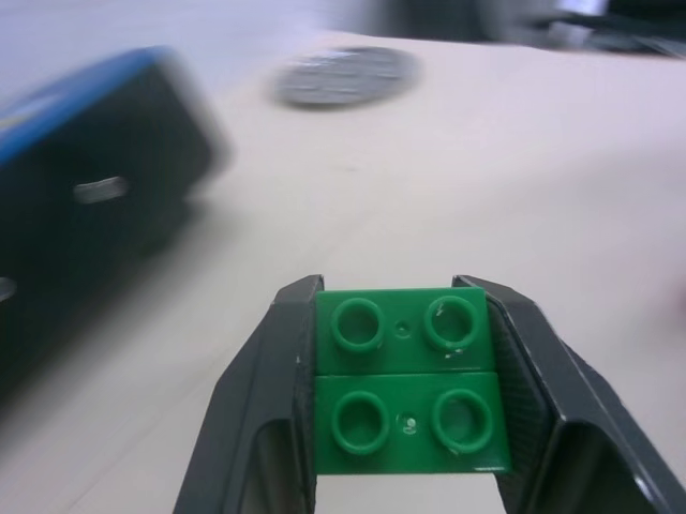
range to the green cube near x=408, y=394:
7.3 centimeters.
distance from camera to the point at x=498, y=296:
8.0 centimeters.
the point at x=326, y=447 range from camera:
7.2 centimeters.
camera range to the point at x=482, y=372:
7.3 centimeters.
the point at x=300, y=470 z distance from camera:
6.1 centimeters.
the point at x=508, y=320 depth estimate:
7.4 centimeters.
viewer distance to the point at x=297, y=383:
6.3 centimeters.
